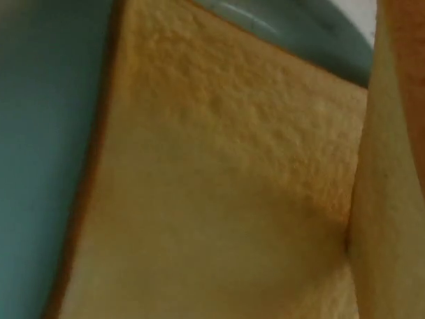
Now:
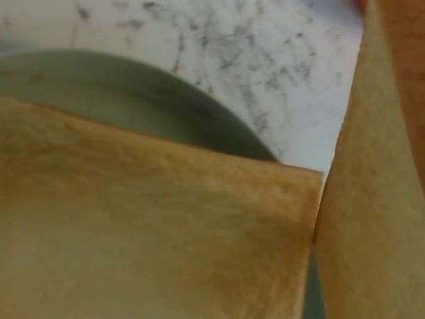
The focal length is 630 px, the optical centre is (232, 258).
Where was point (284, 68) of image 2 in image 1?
out of view
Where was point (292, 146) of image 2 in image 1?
hidden
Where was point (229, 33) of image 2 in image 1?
out of view
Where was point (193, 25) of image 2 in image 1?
out of view
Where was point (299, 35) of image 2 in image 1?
out of view
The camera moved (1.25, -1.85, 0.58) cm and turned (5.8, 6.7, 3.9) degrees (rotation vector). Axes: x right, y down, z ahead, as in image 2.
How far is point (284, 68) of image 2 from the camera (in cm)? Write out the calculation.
In image 1: out of view, so can't triangulate
Estimated depth ≈ 30.5 cm
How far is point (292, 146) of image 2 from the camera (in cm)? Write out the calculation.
In image 1: hidden, so can't triangulate
Estimated depth ≈ 30.4 cm
